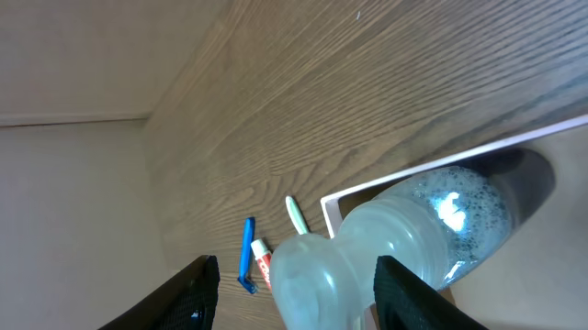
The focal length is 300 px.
Query: Where along the depth axis is the point at [68, 200], counting from the camera? No need to be exact.
Result: About 69cm.
Query: What's the z-distance of the point at [109, 265] from the camera? No need to be exact.
Result: About 71cm.
Query: Camera distance of the point at [152, 178]? No need to be exact.
Result: About 76cm.
Query: Camera distance of the point at [505, 287]? No need to be exact.
Result: About 19cm.
Query: From where this photo was taken, how far away is the point at [113, 167]? No need to be exact.
Result: About 76cm.
Query: What's the depth to the point at [207, 16]? No need to be exact.
Result: About 42cm.
